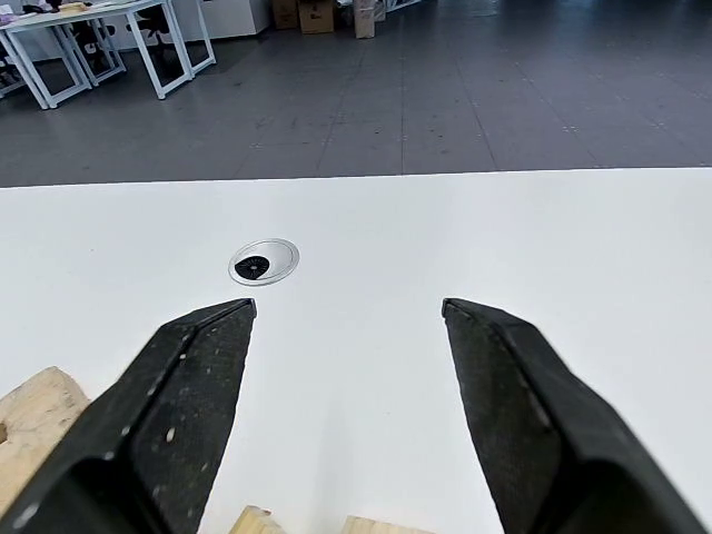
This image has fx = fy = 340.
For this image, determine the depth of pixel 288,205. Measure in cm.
33.9
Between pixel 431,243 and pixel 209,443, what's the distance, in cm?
24.2
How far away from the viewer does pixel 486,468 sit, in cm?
7.5
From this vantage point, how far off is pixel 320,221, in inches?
12.4
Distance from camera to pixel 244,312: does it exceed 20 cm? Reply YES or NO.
NO
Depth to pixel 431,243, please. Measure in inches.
11.1
